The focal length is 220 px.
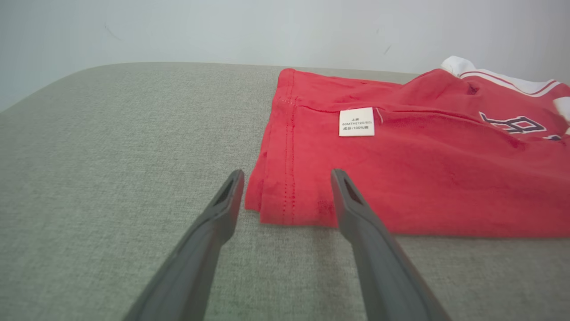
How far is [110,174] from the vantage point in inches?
5.96

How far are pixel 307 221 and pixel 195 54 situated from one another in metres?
0.477

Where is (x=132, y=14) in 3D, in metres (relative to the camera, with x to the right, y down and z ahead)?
(-0.299, -0.307, 0.400)

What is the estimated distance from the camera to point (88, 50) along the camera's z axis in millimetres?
433

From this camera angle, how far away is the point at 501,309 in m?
0.104

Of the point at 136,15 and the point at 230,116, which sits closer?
the point at 230,116

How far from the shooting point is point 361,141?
0.163 m

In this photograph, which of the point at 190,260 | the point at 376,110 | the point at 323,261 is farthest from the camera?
the point at 376,110

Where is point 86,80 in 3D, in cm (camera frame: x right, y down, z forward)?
(-26.4, -12.1, 27.2)

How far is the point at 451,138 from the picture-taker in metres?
0.166

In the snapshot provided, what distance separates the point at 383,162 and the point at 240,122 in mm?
126

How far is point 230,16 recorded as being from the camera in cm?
41.5

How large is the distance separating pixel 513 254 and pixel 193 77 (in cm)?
34.5

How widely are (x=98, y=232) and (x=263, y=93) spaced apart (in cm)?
19.4

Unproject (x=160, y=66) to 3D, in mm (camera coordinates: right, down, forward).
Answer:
(-182, -153, 308)

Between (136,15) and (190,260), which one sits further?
(136,15)

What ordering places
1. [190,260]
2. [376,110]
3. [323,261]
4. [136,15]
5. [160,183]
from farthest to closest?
[136,15], [376,110], [160,183], [323,261], [190,260]

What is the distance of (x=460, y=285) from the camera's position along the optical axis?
0.112m

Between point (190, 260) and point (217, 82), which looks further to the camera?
point (217, 82)

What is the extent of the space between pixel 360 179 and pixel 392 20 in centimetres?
45.6

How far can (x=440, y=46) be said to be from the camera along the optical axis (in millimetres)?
456

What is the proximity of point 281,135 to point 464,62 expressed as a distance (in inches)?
12.25

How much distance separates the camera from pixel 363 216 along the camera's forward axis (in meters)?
0.078
